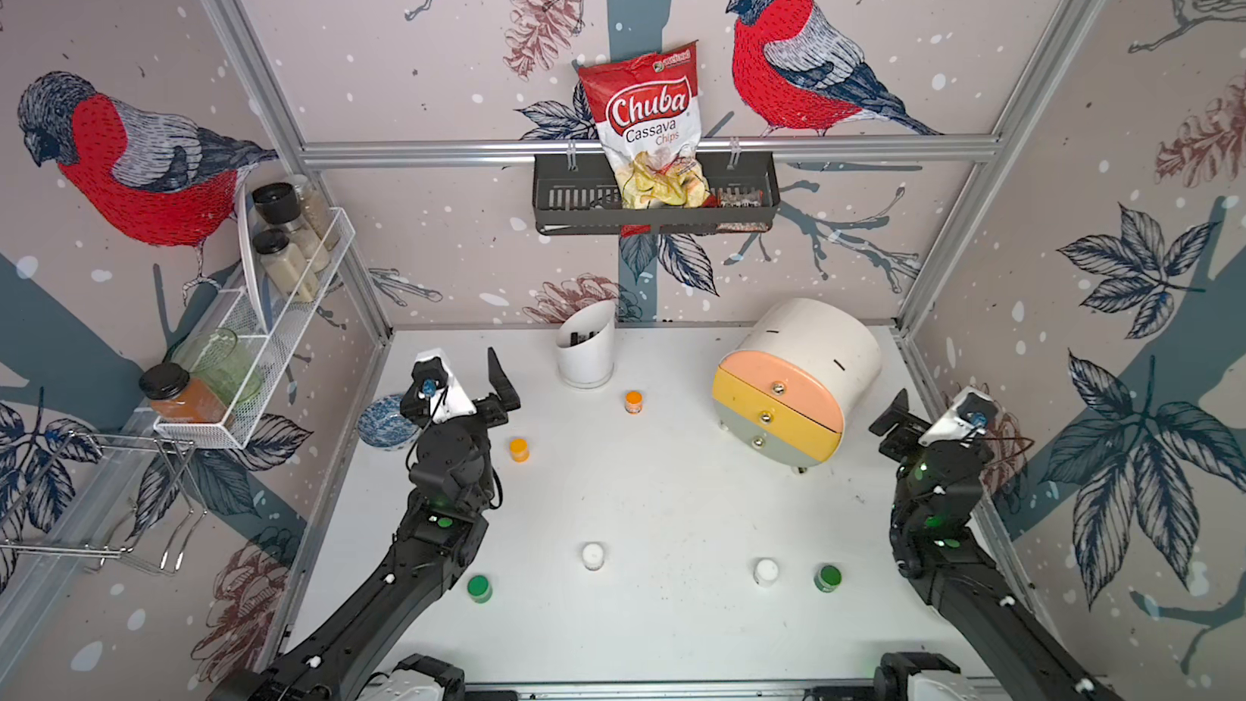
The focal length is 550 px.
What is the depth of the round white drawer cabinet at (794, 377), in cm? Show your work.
Physical size ≈ 29.3 cm
Edge pixels: (756, 454), (833, 300)
Apparent size = √((833 − 756)² + (454 − 300)²) = 172 px
Depth = focal length × physical size / apparent size = 550 × 29.3 / 172 = 93.7 cm
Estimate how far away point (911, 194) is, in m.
1.062
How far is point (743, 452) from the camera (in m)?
1.012
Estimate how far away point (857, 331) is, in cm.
89.6
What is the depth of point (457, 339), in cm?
121.9
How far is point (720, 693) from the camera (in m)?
0.780
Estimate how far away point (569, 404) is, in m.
1.092
